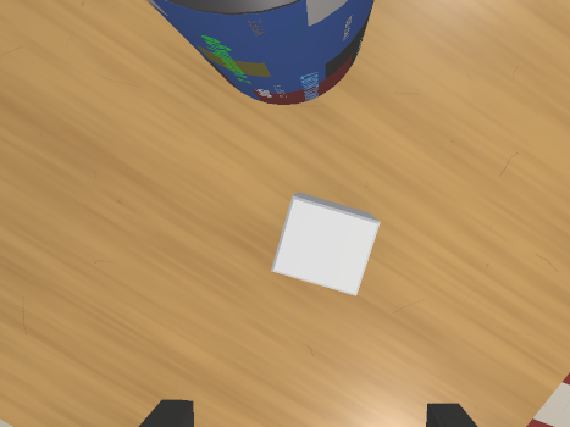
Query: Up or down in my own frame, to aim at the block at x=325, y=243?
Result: up
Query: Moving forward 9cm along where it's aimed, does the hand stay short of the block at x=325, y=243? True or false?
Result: false
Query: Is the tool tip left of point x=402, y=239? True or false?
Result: true
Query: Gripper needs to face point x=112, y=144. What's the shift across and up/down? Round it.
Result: 10cm left / 9cm up
